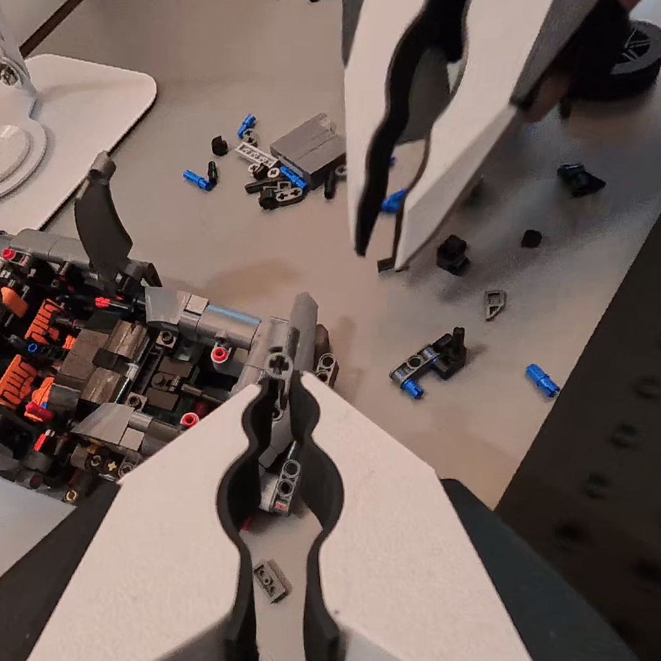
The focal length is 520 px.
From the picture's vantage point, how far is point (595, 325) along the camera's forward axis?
238mm

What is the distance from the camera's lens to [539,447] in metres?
0.199

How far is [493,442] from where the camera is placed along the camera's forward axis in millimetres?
214

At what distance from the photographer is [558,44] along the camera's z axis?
17.9 centimetres

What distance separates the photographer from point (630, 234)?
26.2 centimetres

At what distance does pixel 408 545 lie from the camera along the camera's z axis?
0.254ft

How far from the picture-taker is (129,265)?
24.9 centimetres

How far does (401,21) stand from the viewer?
0.673ft

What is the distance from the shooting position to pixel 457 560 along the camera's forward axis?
0.075 m
